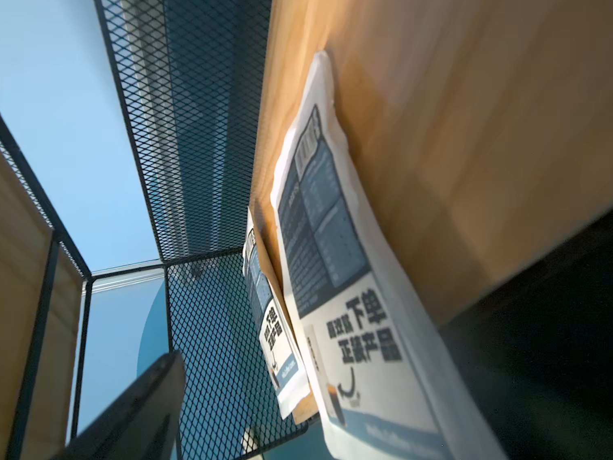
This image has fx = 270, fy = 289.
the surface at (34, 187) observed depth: 164 millimetres
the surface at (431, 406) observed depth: 70 millimetres
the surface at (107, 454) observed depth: 59 millimetres
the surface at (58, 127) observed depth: 316 millimetres
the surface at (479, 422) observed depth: 72 millimetres
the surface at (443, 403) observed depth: 69 millimetres
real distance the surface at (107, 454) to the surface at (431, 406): 75 millimetres
